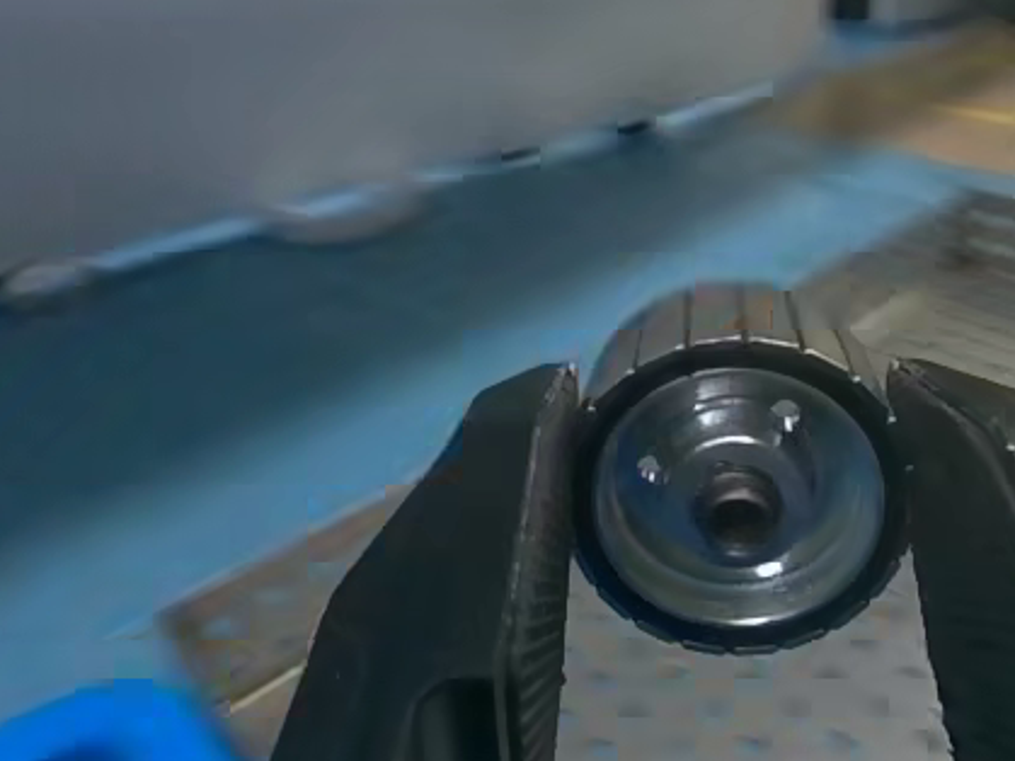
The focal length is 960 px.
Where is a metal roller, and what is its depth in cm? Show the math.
Position in the image: (740, 483)
Edge pixels: (741, 284), (741, 650)
Span in the image = 650 - 284 = 366 px
Real span: about 3.7 cm
Depth = focal length * real span / span in the image = 960 * 3.7 / 366 = 9.7 cm
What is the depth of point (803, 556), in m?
0.092
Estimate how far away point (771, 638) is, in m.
0.093
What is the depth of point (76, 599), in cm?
28.7
